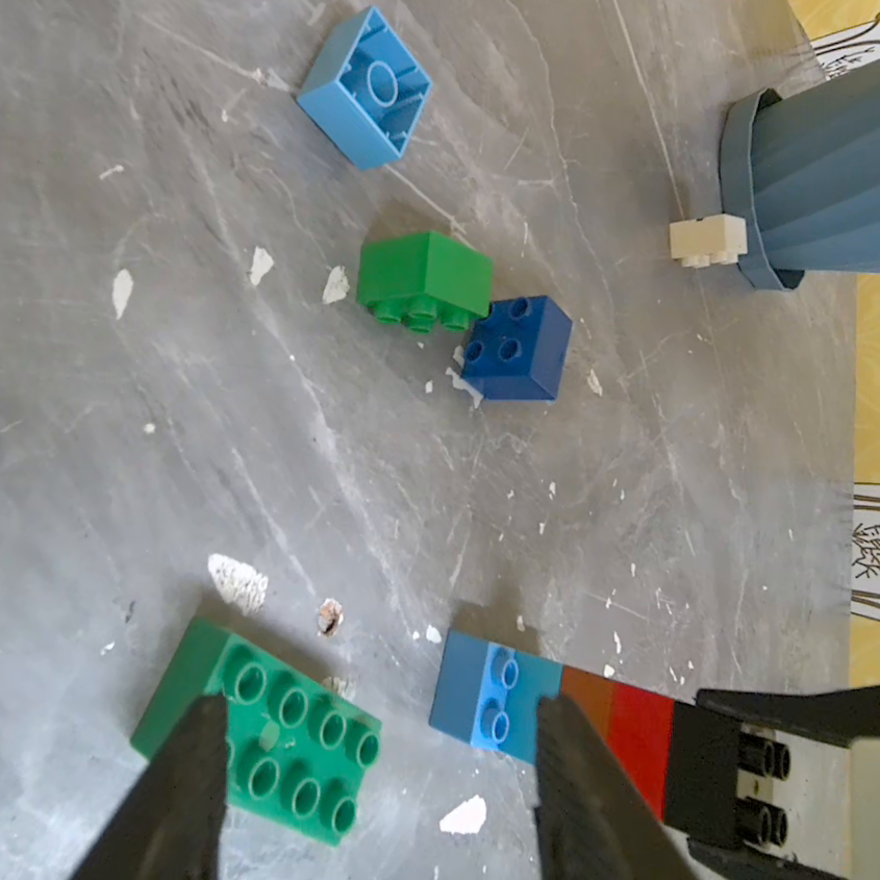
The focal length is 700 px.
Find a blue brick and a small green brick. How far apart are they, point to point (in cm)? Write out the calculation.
Blue brick: at (362, 95), depth ~ 21.3 cm
Small green brick: at (425, 277), depth ~ 21.2 cm
Difference in the image plane ~ 5.6 cm
Depth difference = 21.3 - 21.2 = 0.1 cm
Distance = sqrt(difference in the image plane**2 + depth difference**2) = sqrt(5.6**2 + 0.1**2) = 5.6 cm
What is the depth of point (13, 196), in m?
0.160
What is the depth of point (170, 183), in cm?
18.7
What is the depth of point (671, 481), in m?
0.390
